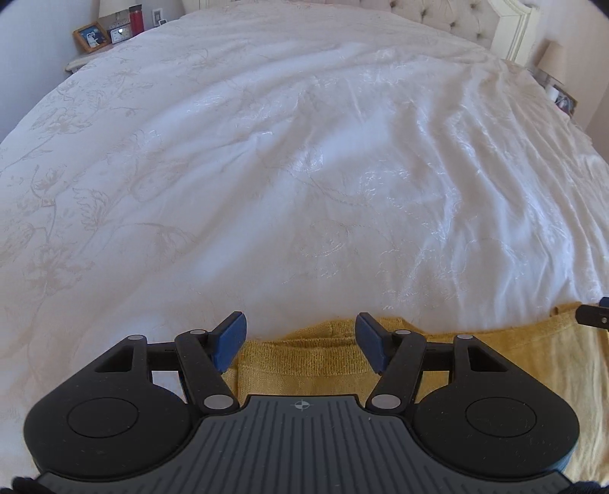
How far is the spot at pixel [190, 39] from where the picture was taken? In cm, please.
46.8 cm, roughly.
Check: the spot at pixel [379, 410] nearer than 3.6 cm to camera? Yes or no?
no
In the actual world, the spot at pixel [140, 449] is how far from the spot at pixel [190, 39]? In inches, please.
The distance is about 28.1 in.
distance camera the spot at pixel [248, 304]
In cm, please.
It's roughly 18.0 cm from the lens.
